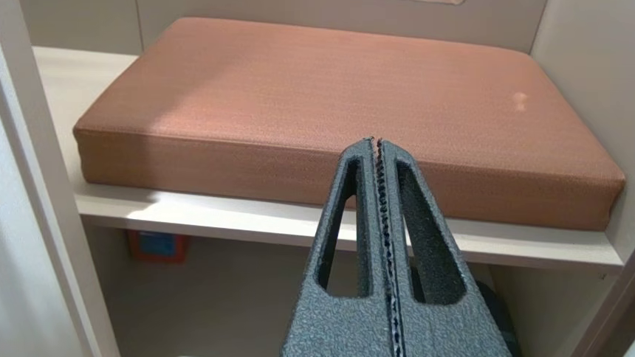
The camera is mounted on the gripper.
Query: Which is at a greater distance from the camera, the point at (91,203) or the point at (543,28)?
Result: The point at (543,28)
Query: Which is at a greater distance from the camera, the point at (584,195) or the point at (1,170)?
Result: The point at (584,195)
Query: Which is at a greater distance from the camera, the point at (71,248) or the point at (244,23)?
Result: The point at (244,23)
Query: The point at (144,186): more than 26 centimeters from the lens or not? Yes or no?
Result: Yes
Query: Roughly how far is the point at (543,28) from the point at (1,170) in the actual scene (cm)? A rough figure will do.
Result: 89 centimeters
